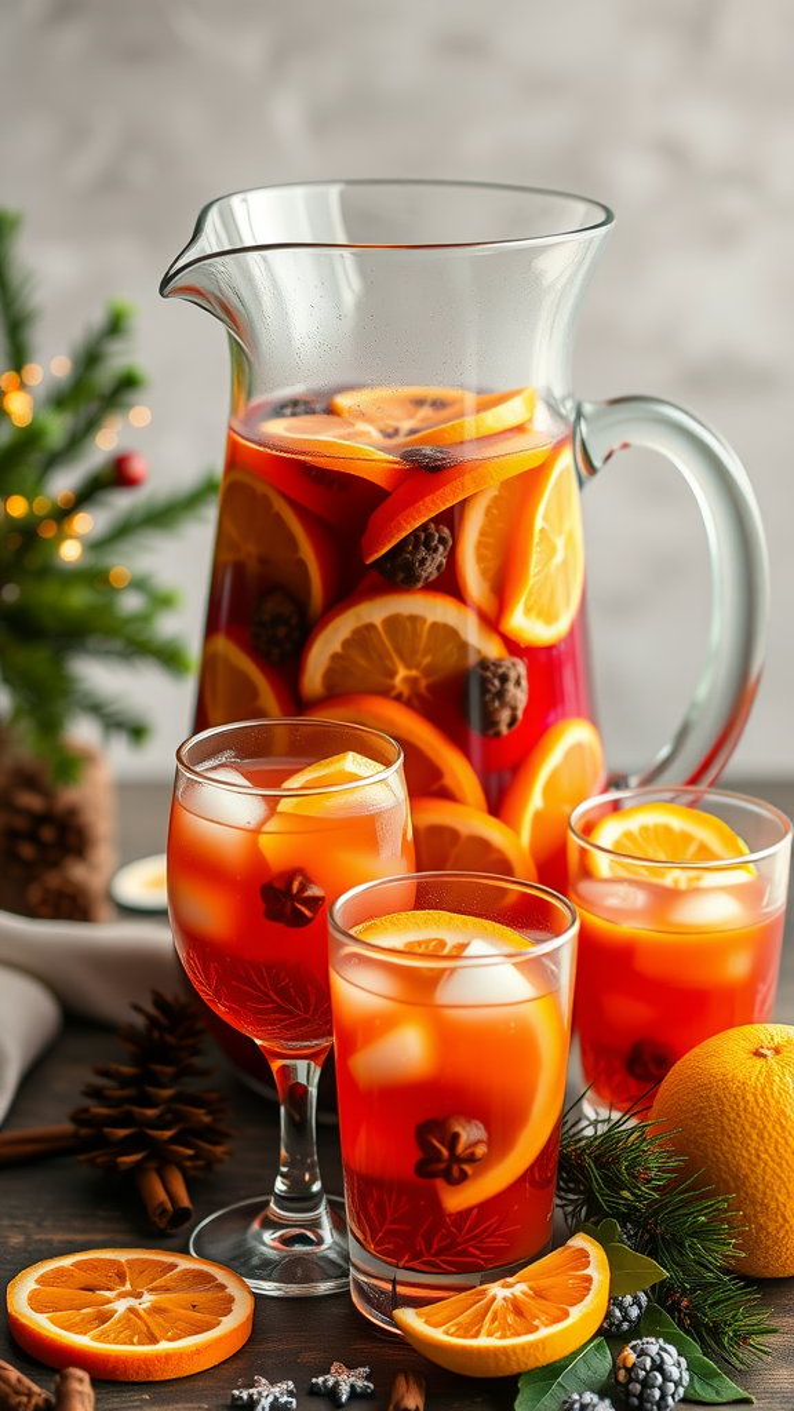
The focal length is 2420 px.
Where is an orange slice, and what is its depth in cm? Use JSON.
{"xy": [516, 1316], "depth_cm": 59.7}
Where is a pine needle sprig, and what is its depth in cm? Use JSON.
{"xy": [665, 1228], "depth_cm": 63.3}
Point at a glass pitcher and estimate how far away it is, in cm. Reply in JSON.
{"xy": [439, 503], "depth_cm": 67.4}
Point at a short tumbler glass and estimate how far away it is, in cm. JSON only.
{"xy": [448, 1079], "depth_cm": 59.6}
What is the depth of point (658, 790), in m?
0.740
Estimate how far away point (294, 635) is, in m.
0.697
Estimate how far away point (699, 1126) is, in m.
0.641
